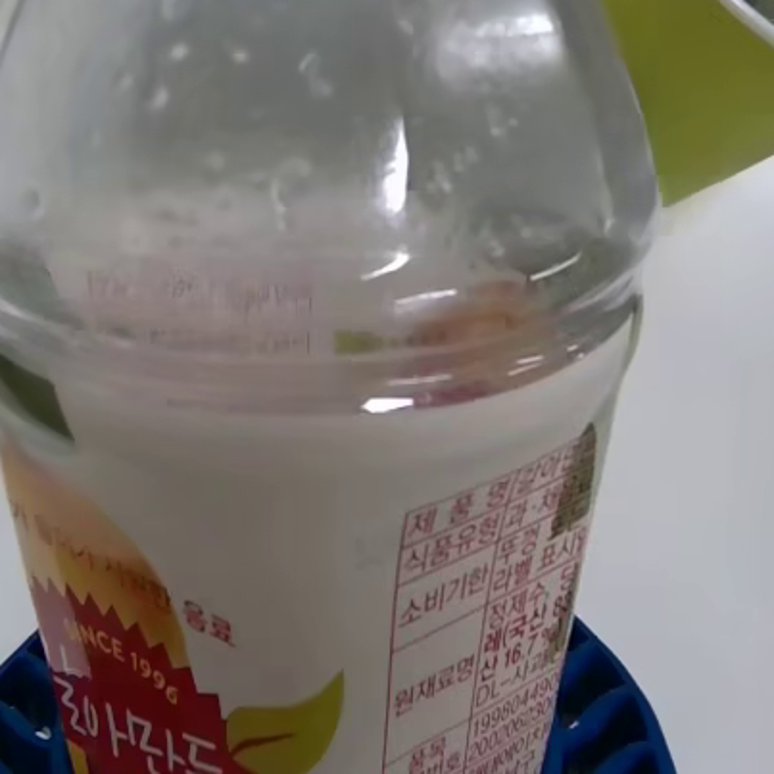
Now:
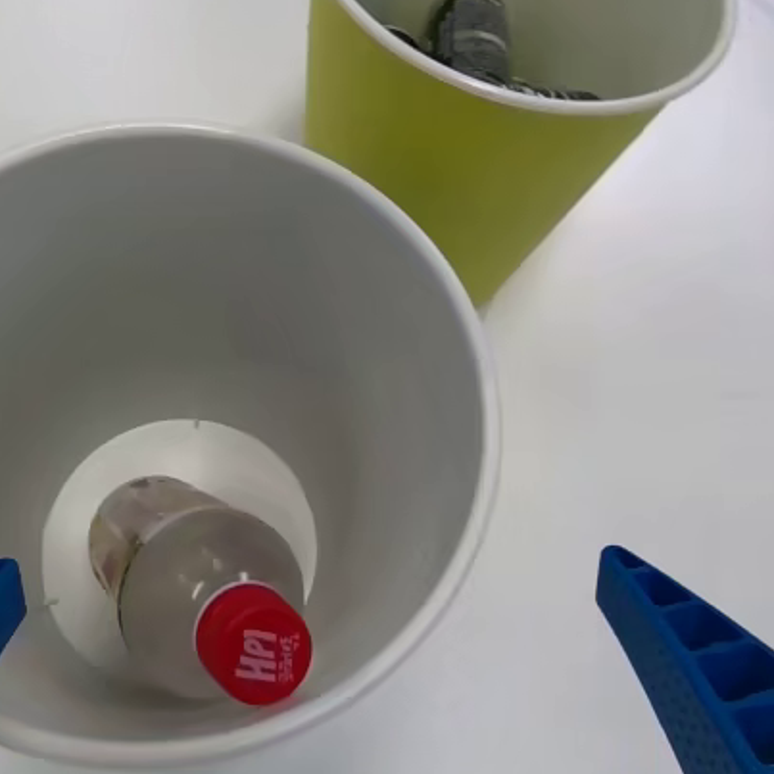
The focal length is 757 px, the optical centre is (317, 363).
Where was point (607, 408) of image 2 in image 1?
[690, 370]
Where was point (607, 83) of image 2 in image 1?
out of view
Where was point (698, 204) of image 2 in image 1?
out of view
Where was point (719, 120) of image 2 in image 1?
out of view
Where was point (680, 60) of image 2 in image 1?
out of view
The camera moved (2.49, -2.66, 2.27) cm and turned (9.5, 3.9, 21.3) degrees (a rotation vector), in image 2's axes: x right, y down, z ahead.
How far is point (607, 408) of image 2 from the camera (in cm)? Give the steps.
Same point in image 1: (690, 370)
Lens distortion: small
With the camera's turn undone = (690, 370) rotated by (-9.5, -3.9, -21.3) degrees = (630, 368)
Parallax in y = 368 - 408 = -40 px
Pixels from centre = 368 - 363 = 5 px
Depth = (focal length * move down - pixels from centre * move ahead) / parallax = (757 * (-2.66) - 5 * 2.27) / (-40) = (-2013.62 - 11.35) / (-40) = -2024.97 / (-40) = 50.6 cm
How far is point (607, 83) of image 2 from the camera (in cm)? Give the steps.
Same point in image 1: out of view, so can't triangulate
Estimated depth ~ 43.6 cm
